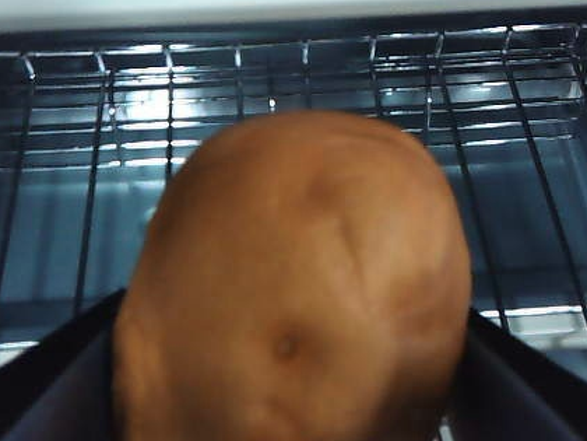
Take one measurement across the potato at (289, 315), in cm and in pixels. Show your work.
True span: about 5.4 cm
Edges: (119, 315), (466, 315)
Span in pixels = 466 - 119 = 347 px
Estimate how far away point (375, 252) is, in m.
0.085
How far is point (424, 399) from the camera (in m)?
0.094
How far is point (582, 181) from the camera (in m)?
0.240
